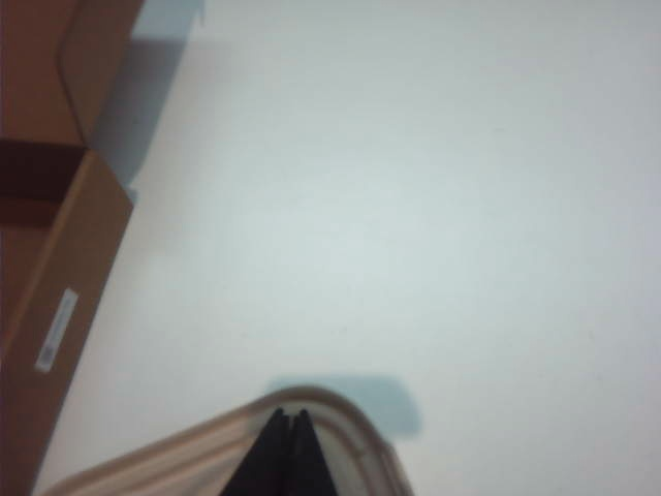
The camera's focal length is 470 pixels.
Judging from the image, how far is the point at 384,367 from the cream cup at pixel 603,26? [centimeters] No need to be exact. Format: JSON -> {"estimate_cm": null}
